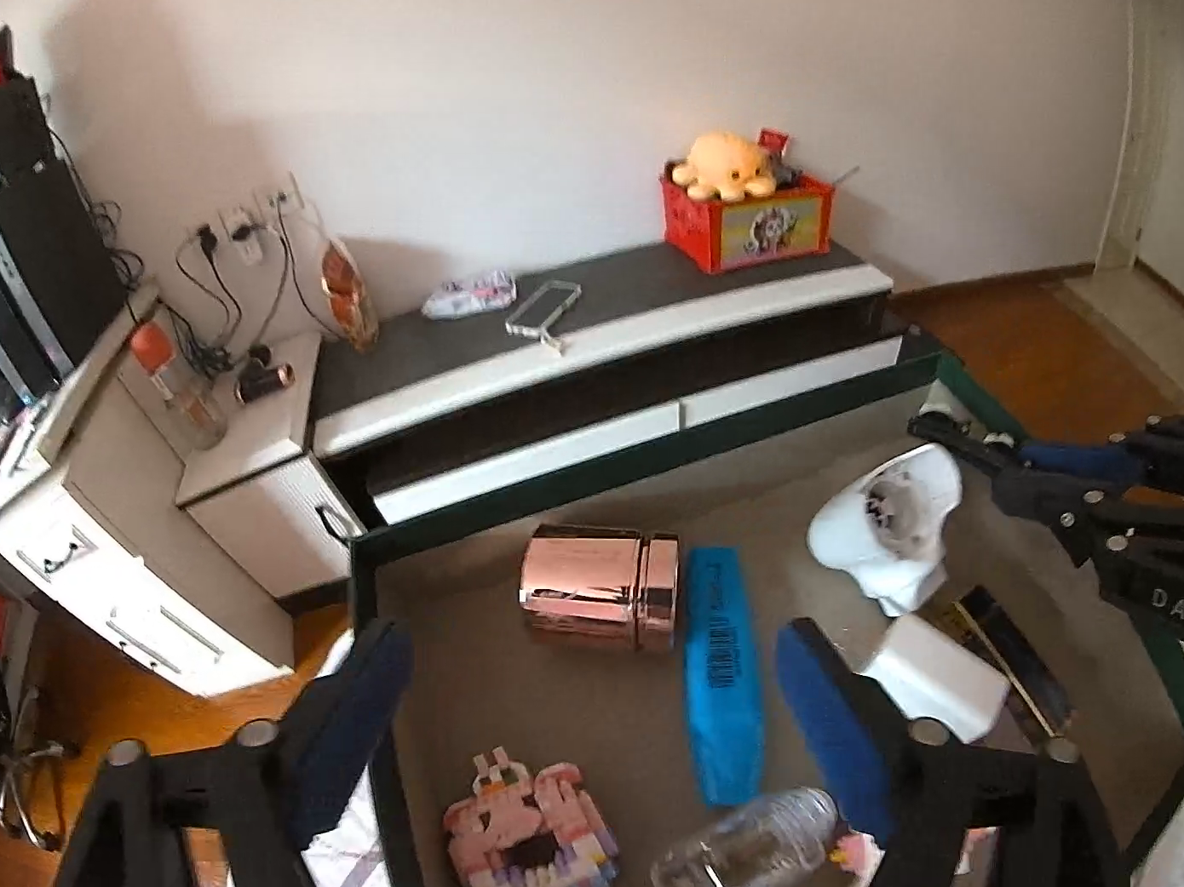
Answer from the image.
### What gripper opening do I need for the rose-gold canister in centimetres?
around 5.2 centimetres

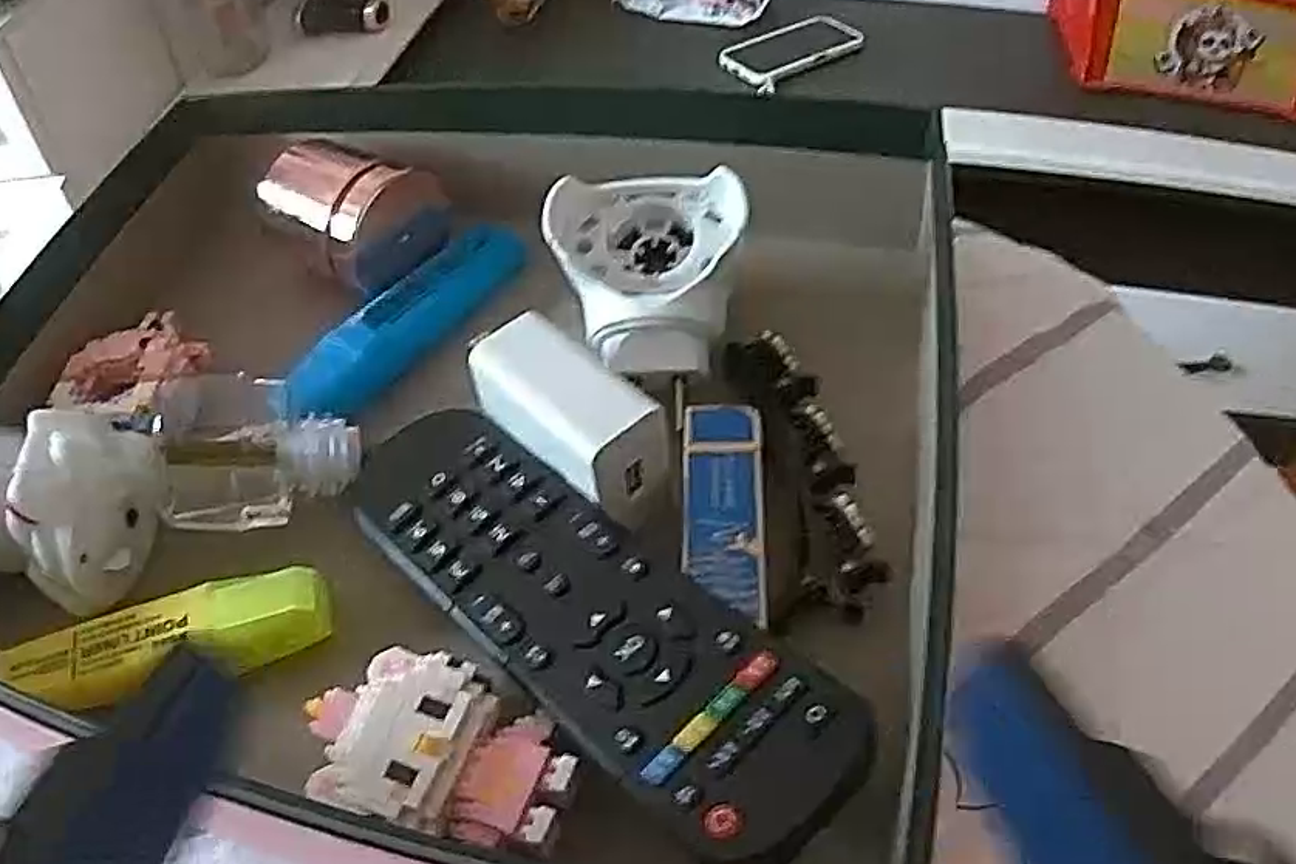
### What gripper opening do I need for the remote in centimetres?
around 4.5 centimetres

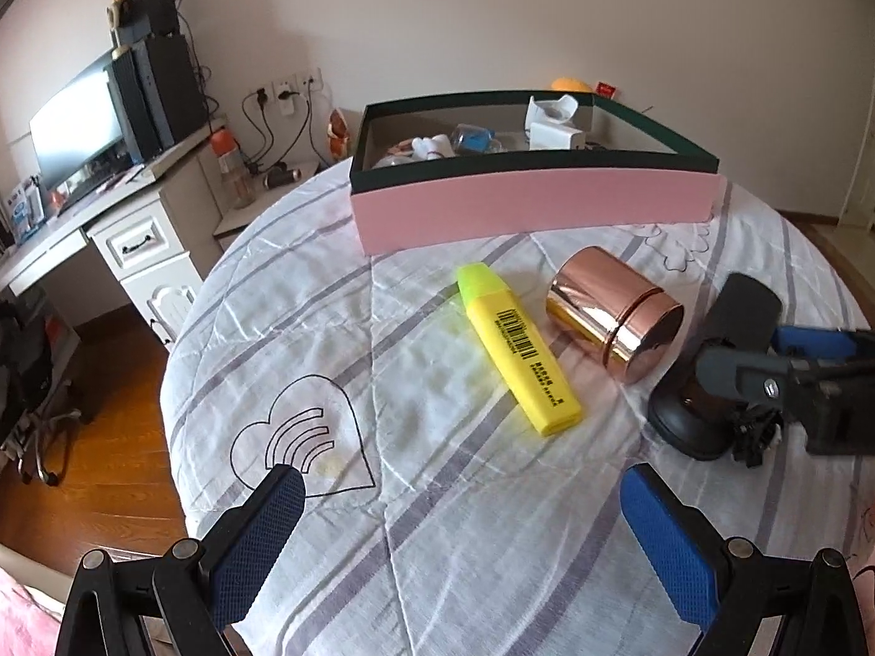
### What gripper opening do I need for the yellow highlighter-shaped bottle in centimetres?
around 2.4 centimetres

